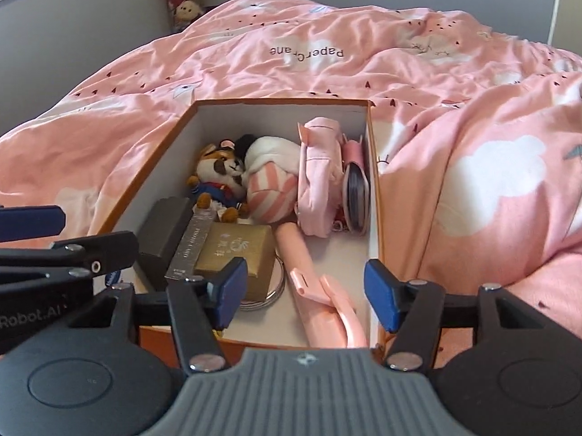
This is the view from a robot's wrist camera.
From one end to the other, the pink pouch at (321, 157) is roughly 128 millimeters.
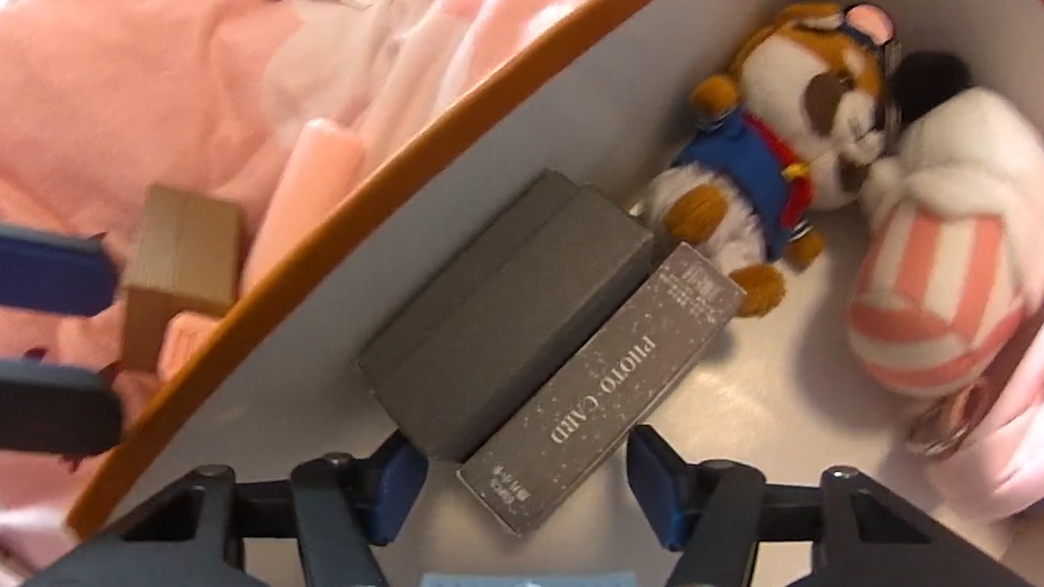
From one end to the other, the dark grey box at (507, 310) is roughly 71 millimeters.
